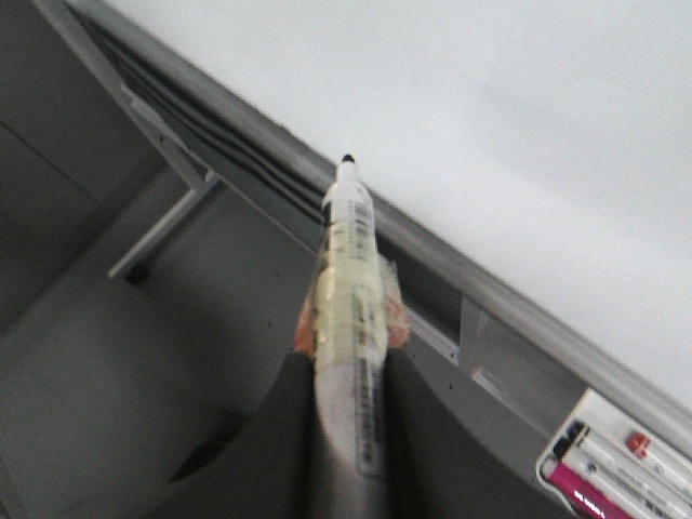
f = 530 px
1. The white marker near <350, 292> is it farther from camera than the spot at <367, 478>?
yes
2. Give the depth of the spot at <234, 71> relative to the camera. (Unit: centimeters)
34.0 centimeters
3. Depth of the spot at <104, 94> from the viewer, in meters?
1.091 meters
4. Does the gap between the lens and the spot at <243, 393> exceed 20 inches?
yes
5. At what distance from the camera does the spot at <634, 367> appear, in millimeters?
253 millimeters
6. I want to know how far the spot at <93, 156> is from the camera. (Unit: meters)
1.174 meters
